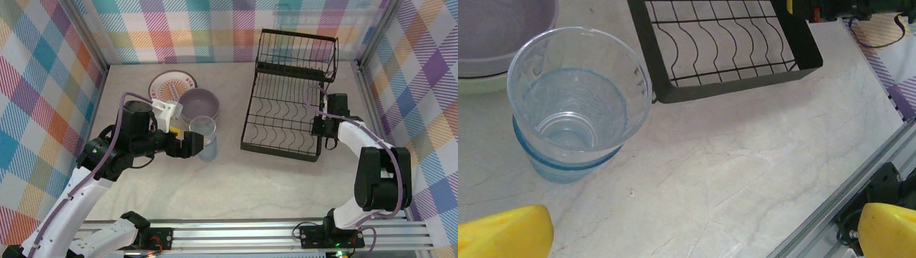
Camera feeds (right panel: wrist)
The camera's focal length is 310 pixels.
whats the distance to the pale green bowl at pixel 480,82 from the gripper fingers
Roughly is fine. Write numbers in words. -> twenty-seven centimetres
